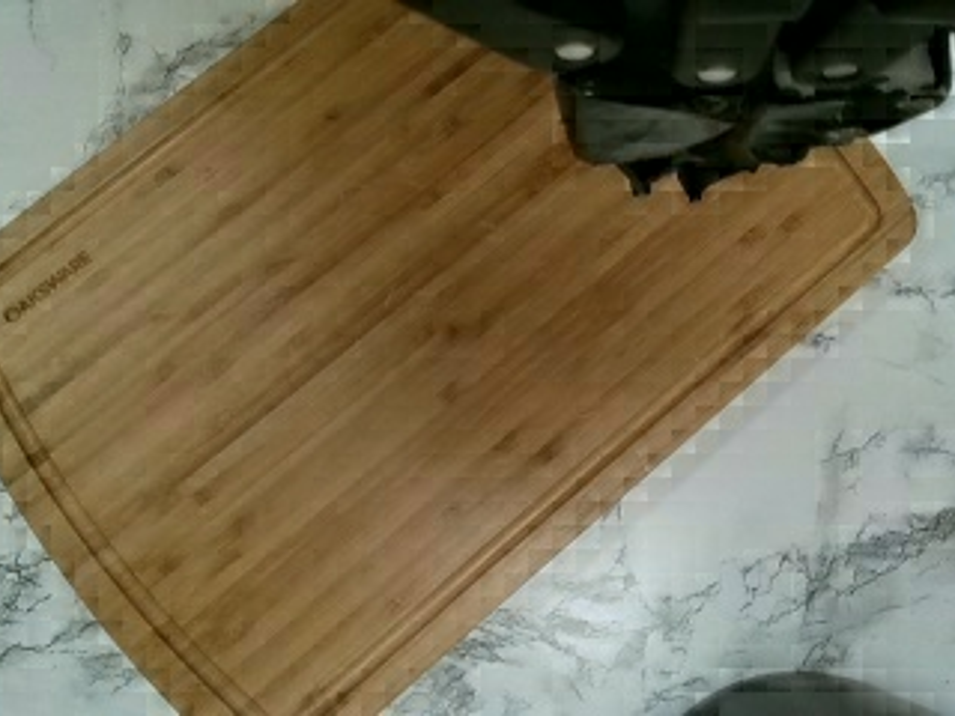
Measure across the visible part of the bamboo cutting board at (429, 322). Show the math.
Real span ≈ 29.7 cm
Edge pixels: (207, 72), (599, 514)
Span in the image = √((599 - 207)² + (514 - 72)²) = 591 px
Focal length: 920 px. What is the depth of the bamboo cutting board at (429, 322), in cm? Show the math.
Distance from the camera = focal length × real span / span in the image = 920 × 29.7 / 591 = 46.2 cm
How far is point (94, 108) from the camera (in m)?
0.480
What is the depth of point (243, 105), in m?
0.466
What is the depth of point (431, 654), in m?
0.413
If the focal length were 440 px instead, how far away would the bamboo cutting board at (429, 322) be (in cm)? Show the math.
Distance from the camera = focal length × real span / span in the image = 440 × 29.7 / 591 = 22.1 cm
